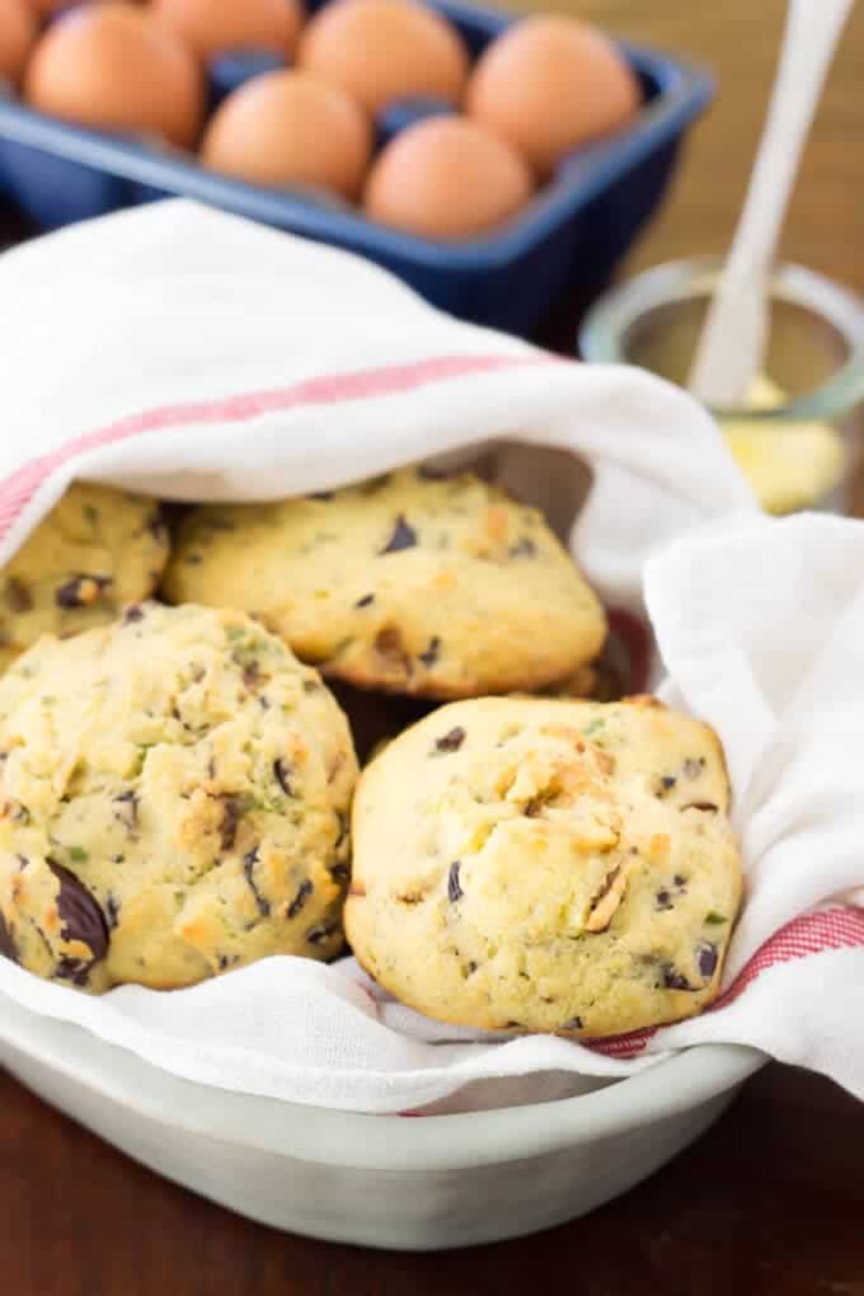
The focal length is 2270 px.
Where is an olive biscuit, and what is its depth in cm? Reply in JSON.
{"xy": [399, 586], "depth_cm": 40.5}
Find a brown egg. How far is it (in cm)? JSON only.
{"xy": [552, 88], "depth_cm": 62.1}
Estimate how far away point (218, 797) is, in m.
0.381
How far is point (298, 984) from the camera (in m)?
0.367
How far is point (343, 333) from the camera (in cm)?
43.5
